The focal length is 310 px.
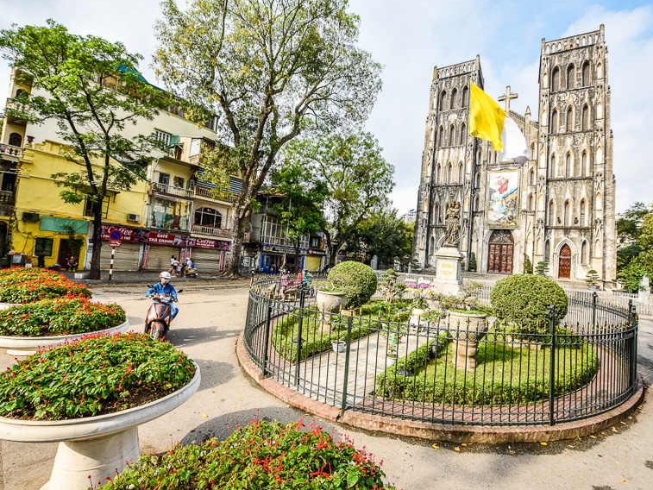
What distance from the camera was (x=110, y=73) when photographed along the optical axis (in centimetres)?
1602

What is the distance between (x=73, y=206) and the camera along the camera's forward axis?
22.2 m

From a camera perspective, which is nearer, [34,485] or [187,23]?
[34,485]

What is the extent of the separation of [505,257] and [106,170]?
35.1 m

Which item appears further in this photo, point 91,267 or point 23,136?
point 23,136

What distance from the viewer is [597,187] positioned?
1144 inches

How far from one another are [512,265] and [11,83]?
44900 mm

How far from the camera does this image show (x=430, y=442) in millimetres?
4072

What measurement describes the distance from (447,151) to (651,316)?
25.2m

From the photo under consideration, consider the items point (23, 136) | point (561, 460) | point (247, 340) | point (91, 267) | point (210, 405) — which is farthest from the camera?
point (23, 136)

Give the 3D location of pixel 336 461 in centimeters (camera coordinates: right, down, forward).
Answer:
(7, 146, 213)

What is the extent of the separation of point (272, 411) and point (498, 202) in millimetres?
35960

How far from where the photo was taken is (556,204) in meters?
31.3

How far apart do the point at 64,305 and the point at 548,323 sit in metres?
9.68

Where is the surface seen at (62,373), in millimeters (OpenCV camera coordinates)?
(-2054, 1008, 2563)

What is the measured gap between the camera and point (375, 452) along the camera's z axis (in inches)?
150

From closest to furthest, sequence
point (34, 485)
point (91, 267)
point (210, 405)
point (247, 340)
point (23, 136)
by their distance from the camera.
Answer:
point (34, 485), point (210, 405), point (247, 340), point (91, 267), point (23, 136)

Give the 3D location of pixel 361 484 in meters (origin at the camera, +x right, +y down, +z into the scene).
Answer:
(0.21, 1.44, 1.89)

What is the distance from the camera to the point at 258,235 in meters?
34.3

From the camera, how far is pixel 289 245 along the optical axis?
3737cm

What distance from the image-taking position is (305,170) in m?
29.2

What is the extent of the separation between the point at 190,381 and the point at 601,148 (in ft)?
130

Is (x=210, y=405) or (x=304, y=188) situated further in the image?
(x=304, y=188)
